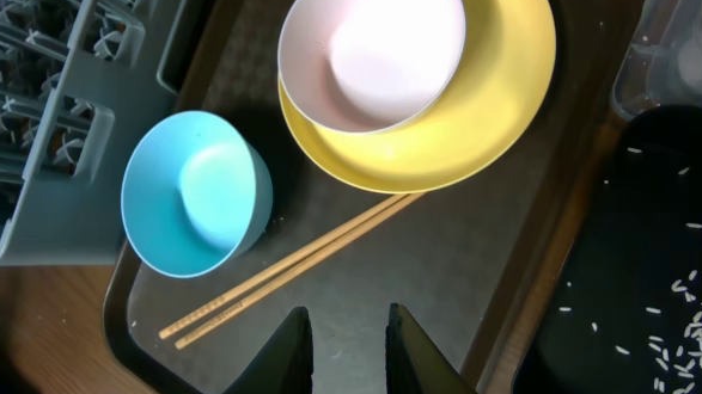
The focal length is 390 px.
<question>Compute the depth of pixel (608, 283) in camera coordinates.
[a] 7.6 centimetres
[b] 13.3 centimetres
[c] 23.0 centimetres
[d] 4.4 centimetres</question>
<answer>[c]</answer>
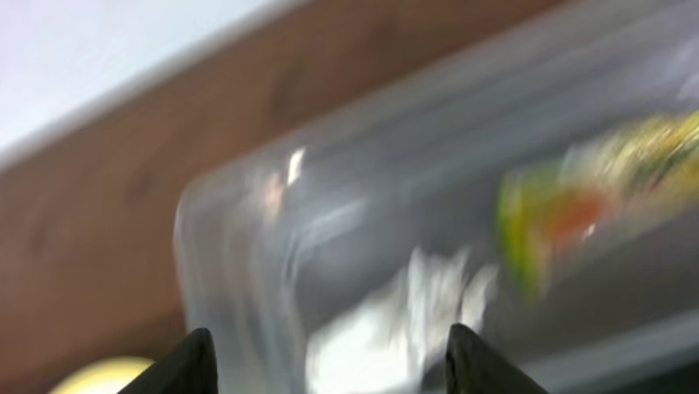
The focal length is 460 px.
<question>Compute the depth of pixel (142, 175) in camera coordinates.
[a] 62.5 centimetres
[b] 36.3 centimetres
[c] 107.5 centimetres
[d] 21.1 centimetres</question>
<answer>[b]</answer>
